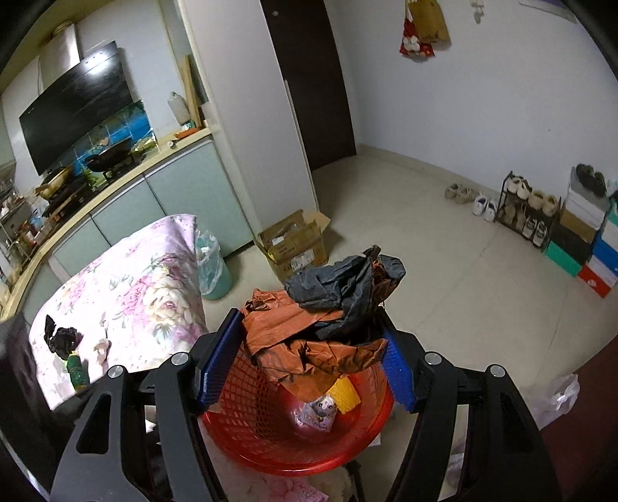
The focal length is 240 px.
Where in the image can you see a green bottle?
(77, 371)

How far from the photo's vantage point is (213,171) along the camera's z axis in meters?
1.081

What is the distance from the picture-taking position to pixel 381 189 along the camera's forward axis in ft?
5.331

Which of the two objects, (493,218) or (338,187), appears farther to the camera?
(338,187)

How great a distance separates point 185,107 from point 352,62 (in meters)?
1.409

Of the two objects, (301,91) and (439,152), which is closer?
(439,152)

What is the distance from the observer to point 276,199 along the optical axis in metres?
1.067

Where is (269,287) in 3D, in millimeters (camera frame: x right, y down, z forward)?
(-189, 170, 1187)

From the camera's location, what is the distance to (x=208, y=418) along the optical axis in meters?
0.175

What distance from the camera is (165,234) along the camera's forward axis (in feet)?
1.456

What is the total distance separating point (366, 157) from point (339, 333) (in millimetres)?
2282

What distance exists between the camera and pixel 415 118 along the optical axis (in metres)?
1.462

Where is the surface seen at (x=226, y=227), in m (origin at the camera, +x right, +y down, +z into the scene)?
(-0.455, -0.149, 1.290)

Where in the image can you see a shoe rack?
(528,209)

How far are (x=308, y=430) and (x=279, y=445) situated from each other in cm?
7.2

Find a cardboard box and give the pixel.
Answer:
[297, 239]

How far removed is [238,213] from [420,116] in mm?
1477

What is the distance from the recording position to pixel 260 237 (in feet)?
3.662

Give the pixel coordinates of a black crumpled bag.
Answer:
(60,340)

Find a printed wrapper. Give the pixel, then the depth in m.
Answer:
(318, 413), 0.289 m

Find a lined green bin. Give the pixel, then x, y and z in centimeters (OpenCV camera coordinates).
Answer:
(212, 267), at (-45.0, 6.3, 107.5)

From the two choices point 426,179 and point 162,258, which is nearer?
point 162,258

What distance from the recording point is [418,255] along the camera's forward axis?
3.652 feet
